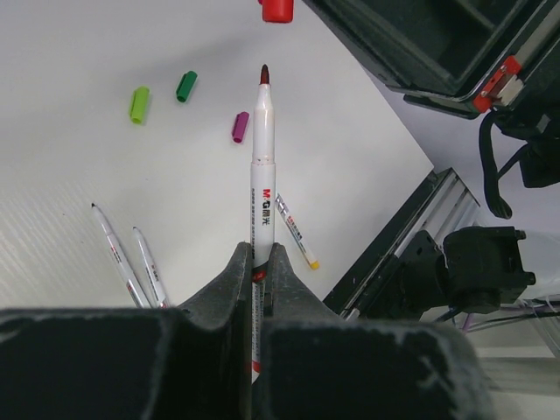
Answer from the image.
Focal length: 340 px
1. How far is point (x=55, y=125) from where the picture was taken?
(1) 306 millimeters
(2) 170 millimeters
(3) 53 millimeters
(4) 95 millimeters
1
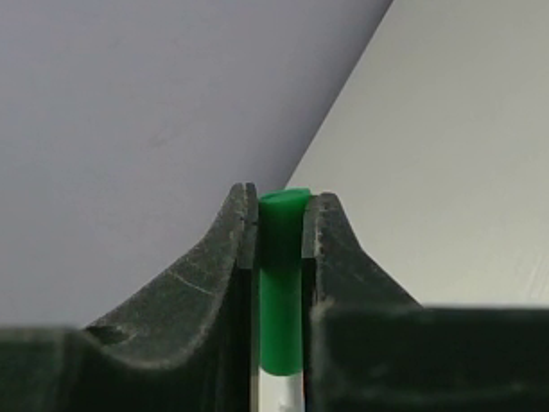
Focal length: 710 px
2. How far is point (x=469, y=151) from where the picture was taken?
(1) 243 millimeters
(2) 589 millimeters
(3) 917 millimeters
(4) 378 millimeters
2
